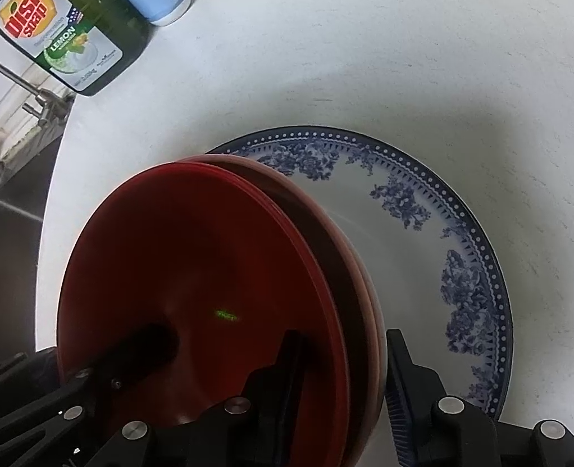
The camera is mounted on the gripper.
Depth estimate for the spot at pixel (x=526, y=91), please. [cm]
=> approximately 16.0 cm
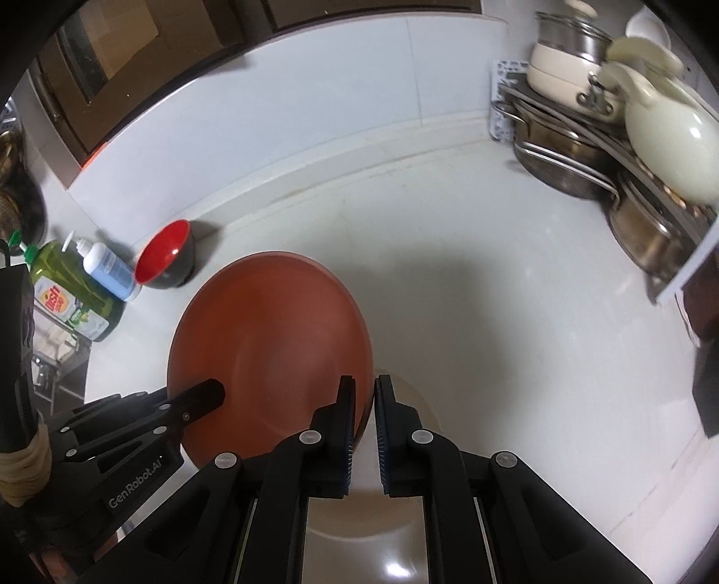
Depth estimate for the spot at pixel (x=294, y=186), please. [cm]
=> approximately 39.0 cm
